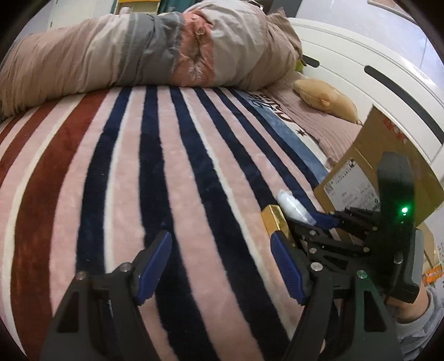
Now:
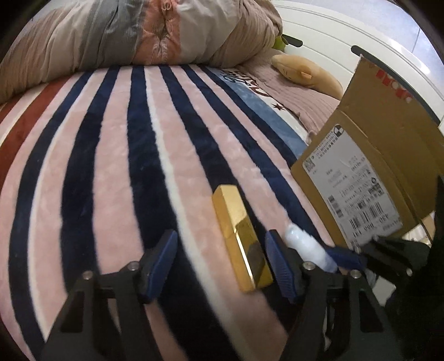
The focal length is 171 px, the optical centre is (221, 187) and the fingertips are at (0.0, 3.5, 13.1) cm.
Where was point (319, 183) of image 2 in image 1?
[336, 202]
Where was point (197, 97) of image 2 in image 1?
[236, 125]
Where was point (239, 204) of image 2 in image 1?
[283, 219]
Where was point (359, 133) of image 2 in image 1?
[367, 166]
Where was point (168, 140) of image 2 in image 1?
[224, 167]
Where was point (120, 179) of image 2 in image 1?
[192, 198]
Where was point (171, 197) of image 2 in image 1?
[234, 212]
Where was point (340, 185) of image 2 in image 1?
[351, 204]
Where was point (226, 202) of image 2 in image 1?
[274, 218]
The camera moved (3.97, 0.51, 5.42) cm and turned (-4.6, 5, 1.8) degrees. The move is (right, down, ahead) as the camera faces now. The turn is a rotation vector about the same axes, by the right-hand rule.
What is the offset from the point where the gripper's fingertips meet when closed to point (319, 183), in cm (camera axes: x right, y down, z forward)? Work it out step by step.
Same point in image 1: (336, 202)
Lens distortion: too large to triangulate
Depth ~ 17.7 cm
Right of the camera ~ 11.6 cm
Down from the camera ~ -0.5 cm
Offset = (right, down, depth) - fingertips = (11.6, -0.5, 17.7) - (0.0, 3.5, 13.1) = (11.6, -4.0, 4.6) cm
Would closing now pinch that exact spot? no
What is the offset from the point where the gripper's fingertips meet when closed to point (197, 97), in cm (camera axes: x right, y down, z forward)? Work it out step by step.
Same point in image 1: (236, 125)
Lens distortion: too large to triangulate
Depth ~ 27.3 cm
Right of the camera ~ -4.3 cm
Down from the camera ~ -16.1 cm
Offset = (right, down, depth) - fingertips = (-4.3, -16.1, 27.3) - (0.0, 3.5, 13.1) = (-4.3, -19.6, 14.2) cm
Would closing now pinch that exact spot? no
